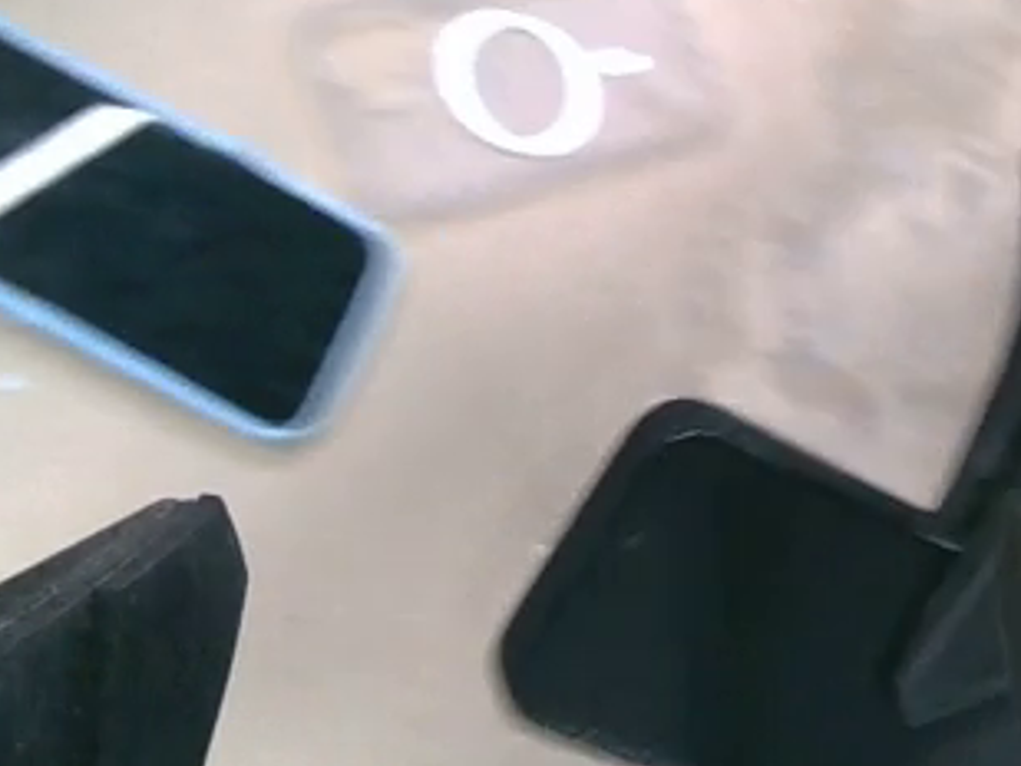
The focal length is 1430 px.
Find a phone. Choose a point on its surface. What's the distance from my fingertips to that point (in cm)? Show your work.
Where the fingertips would meet: pixel (624, 522), depth ≈ 14.8 cm
Phone: pixel (1, 170), depth ≈ 39.6 cm
Ahead = object depth - fingertip depth = 39.6 - 14.8 = 24.8 cm
Right of the fingertips ≈ -18.8 cm
Down from the fingertips ≈ -5.6 cm
Distance = sqrt(ahead^2 + right^2 + down^2) = sqrt(24.8^2 + (-18.8)^2 + (-5.6)^2) = 31.6 cm
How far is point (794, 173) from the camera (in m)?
0.55
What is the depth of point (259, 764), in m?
0.39
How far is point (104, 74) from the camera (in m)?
0.42
